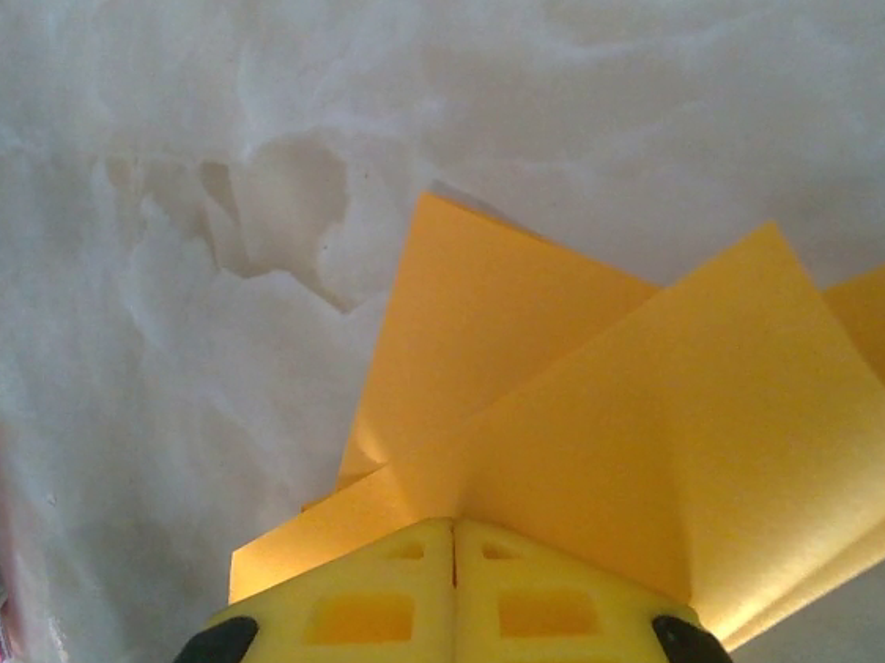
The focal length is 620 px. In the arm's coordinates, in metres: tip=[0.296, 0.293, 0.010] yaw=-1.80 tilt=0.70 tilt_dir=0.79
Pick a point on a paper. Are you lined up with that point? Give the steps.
Paper: at (622, 407)
Where the gripper would land, going straight down: (461, 547)
Gap right in the image ≈ 0.027 m
Gap up in the image ≈ 0.027 m
Image right, in the arm's axes = (cos(yaw), sin(yaw)) = (cos(-1.80), sin(-1.80)) = (-0.227, -0.974)
Image up, in the arm's axes = (-sin(yaw), cos(yaw)) = (0.974, -0.227)
Move = gap right × image right + gap up × image up = 0.027 × (-0.227, -0.974) + 0.027 × (0.974, -0.227) = (0.020, -0.032) m
Goal = tip + move = (0.296, 0.293) + (0.020, -0.032) = (0.316, 0.261) m
Length of the move = √(0.020² + (-0.032)²) = 0.038 m
Lined up (within 0.02 m)? 0.038 ≥ 0.02, so no
